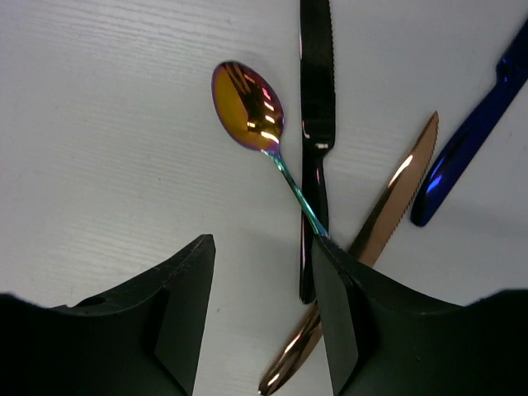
### Someone told to hand over the right one of the spoon at pixel column 248, row 107 and the gold knife at pixel column 388, row 212, as seen in this photo, gives the spoon at pixel column 248, row 107. Was that wrong? Return JSON.
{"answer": "yes"}

### To shift a digital zoom from framing the gold knife at pixel column 388, row 212 to framing the spoon at pixel column 248, row 107, which horizontal direction must the view pan in the image, left or right? Return JSON.
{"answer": "left"}

